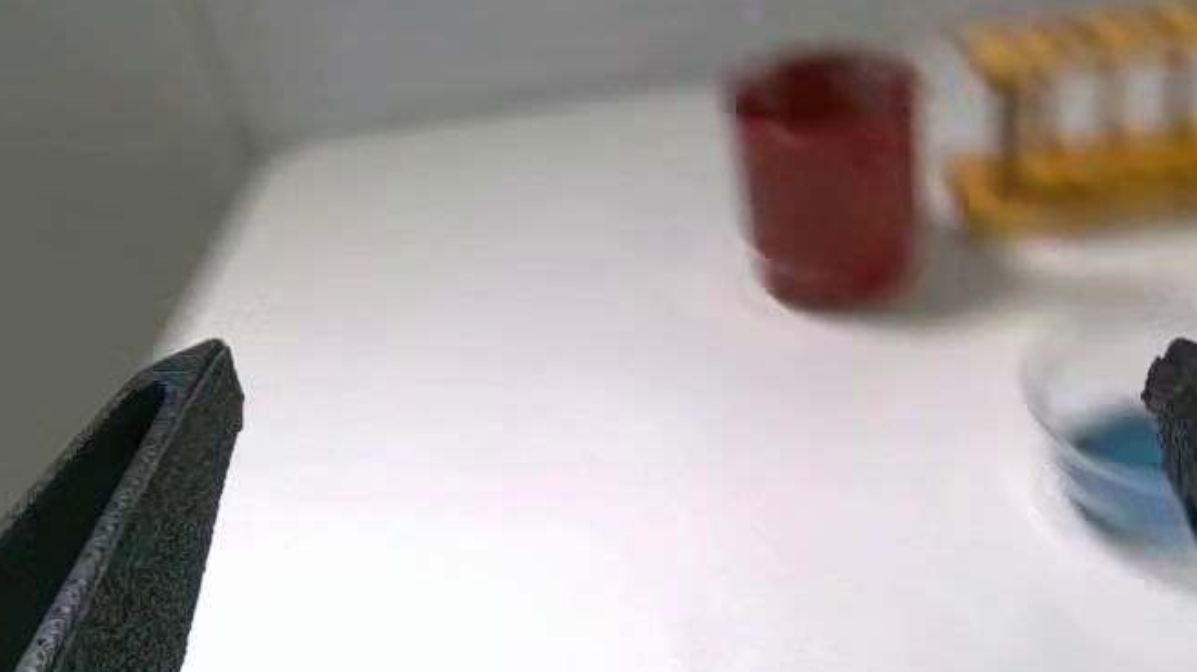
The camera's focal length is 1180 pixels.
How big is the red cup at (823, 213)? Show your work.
Actual size ≈ 11.2 cm
Edges: (823, 50), (823, 306)
Size in the image = 306 - 50 = 256 px
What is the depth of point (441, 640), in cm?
40.1
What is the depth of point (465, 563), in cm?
42.7
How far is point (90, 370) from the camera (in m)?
0.912
